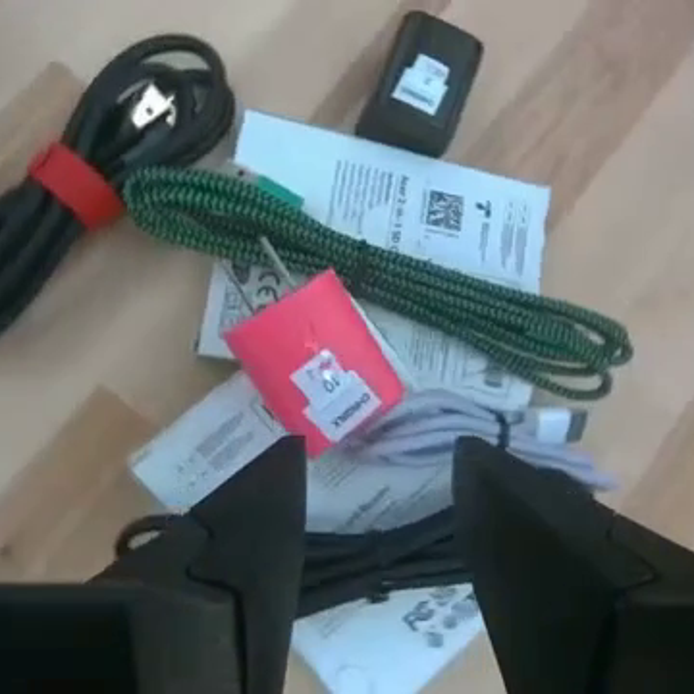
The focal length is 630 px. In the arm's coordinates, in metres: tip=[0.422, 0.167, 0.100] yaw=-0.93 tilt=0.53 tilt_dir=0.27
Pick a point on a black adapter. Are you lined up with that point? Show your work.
Black adapter: pixel (411, 112)
Where the gripper would land: (325, 450)
Error right in the image ~ 0.035 m
Error up in the image ~ 0.109 m
Image right, in the arm's axes = (cos(yaw), sin(yaw)) = (cos(-0.93), sin(-0.93)) = (0.598, -0.802)
Image up, in the arm's axes = (-sin(yaw), cos(yaw)) = (0.802, 0.598)
Move = error right * image right + error up * image up = 0.035 * (0.598, -0.802) + 0.109 * (0.802, 0.598) = (0.108, 0.037) m
New position = tip + move = (0.422, 0.167) + (0.108, 0.037) = (0.530, 0.204) m
Length of the move = sqrt(0.108**2 + 0.037**2) = 0.114 m
Lined up (within 0.02 m)? 0.114 >= 0.02, so no
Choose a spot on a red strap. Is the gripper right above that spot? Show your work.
Red strap: pixel (64, 174)
Where the gripper would land: (325, 450)
Error right in the image ~ -0.072 m
Error up in the image ~ 0.080 m
Image right, in the arm's axes = (cos(yaw), sin(yaw)) = (cos(-0.93), sin(-0.93)) = (0.598, -0.802)
Image up, in the arm's axes = (-sin(yaw), cos(yaw)) = (0.802, 0.598)
Move = error right * image right + error up * image up = -0.072 * (0.598, -0.802) + 0.080 * (0.802, 0.598) = (0.021, 0.106) m
New position = tip + move = (0.422, 0.167) + (0.021, 0.106) = (0.443, 0.273) m
Length of the move = sqrt(0.021**2 + 0.106**2) = 0.108 m
Lined up (within 0.02 m)? 0.108 >= 0.02, so no
